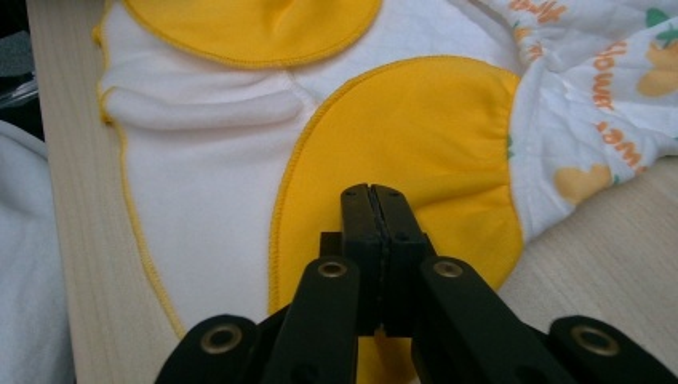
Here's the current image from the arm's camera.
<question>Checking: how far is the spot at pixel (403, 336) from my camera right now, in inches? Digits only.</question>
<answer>3.0</answer>
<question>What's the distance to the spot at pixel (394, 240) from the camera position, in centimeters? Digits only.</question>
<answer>7.1</answer>
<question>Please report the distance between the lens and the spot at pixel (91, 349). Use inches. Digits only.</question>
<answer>4.3</answer>
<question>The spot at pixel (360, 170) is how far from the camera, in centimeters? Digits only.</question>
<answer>10.1</answer>
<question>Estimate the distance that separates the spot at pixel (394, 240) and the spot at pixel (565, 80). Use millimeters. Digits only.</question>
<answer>104</answer>
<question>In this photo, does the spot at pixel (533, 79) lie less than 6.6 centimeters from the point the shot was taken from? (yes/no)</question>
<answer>no</answer>
